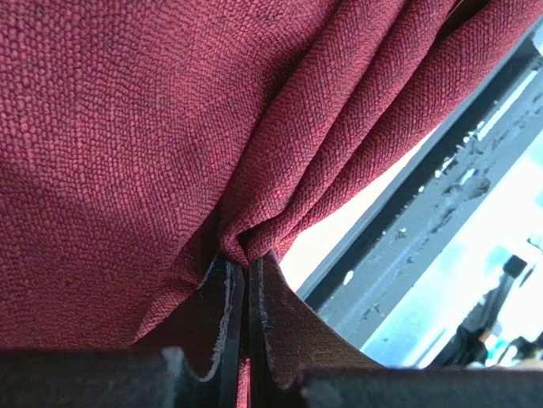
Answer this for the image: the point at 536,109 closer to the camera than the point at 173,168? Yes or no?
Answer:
No.
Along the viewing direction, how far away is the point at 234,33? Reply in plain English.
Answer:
That's 9.6 centimeters.
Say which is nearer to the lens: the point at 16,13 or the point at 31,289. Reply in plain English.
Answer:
The closer one is the point at 16,13.
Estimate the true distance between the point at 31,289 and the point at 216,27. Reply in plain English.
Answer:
They're about 5.9 centimeters apart.
